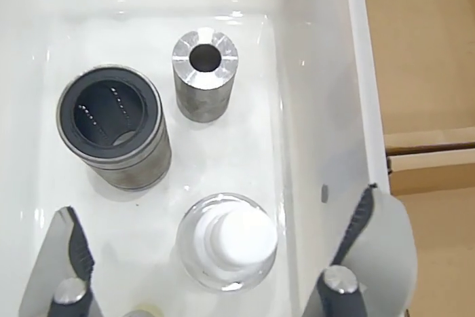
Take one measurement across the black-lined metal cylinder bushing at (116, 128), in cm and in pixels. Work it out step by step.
Physical span ≈ 4.8 cm
Endpoints: (63, 139), (164, 119)
Apparent span = √((164 - 63)² + (139 - 119)²) = 103 px
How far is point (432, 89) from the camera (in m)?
0.242
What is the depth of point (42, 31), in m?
0.235
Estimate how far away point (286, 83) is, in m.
0.235
